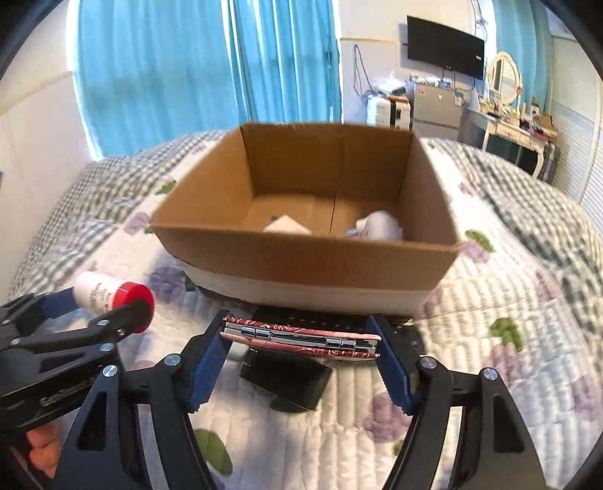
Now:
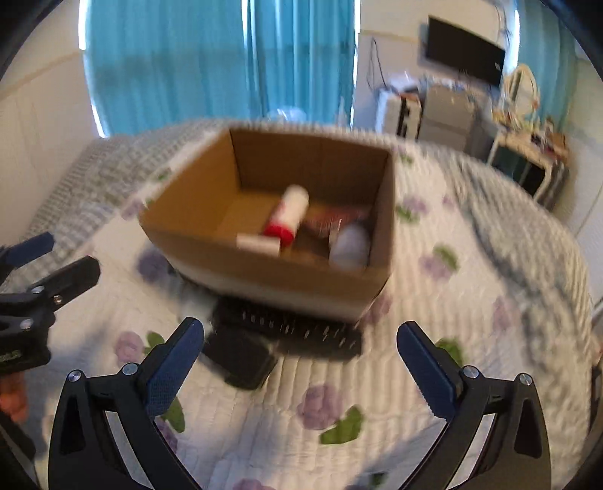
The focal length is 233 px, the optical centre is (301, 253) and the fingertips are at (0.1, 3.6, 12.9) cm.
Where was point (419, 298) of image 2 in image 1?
[467, 283]
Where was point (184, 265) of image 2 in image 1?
[207, 275]
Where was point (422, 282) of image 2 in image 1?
[465, 267]
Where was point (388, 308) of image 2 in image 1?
[440, 298]
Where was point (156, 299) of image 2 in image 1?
[175, 321]
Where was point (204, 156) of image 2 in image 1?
[213, 157]
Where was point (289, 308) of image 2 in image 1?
[337, 310]
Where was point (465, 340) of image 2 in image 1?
[518, 317]
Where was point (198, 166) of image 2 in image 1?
[208, 167]
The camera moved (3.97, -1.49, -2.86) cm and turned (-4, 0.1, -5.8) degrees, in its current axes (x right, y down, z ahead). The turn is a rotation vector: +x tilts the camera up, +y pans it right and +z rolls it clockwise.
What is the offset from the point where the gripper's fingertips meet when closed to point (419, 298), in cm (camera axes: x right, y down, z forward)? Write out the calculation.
Match in image 1: (467, 283)
Lens distortion: too large to triangulate
Estimated depth: about 22.7 cm
Right of the camera: about 12.9 cm
Down from the camera: about 4.9 cm
Offset = (right, down, depth) - fingertips = (12.9, 4.9, 22.7) - (0.1, 3.6, 12.9) = (12.8, 1.3, 9.8) cm
Between the fingers? no
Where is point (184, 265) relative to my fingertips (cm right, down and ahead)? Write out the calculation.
Match in image 1: (207, 275)
Lens distortion: too large to triangulate
Estimated depth: about 21.1 cm
Right of the camera: about -11.6 cm
Down from the camera: about 1.2 cm
Offset = (right, down, depth) - fingertips = (-11.6, 1.2, 21.1) - (0.1, 3.6, 12.9) = (-11.7, -2.4, 8.2) cm
Between the fingers? no
